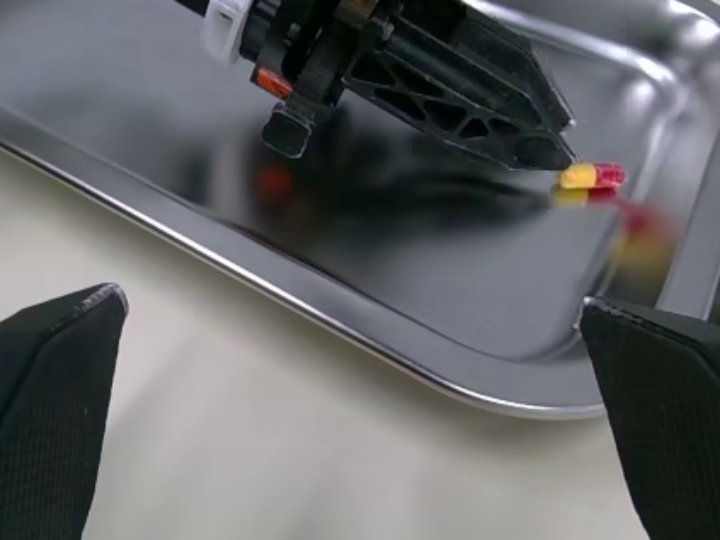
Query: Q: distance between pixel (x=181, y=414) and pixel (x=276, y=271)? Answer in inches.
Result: Close to 1.6 in.
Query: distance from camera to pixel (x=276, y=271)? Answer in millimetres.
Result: It's about 161 mm away.
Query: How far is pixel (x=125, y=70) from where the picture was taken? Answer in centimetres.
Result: Around 24.1 cm.
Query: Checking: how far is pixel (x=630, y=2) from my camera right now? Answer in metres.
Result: 0.265 m or so.
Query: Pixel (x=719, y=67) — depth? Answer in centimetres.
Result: Depth: 24.8 cm.
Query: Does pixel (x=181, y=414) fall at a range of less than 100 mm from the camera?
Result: no
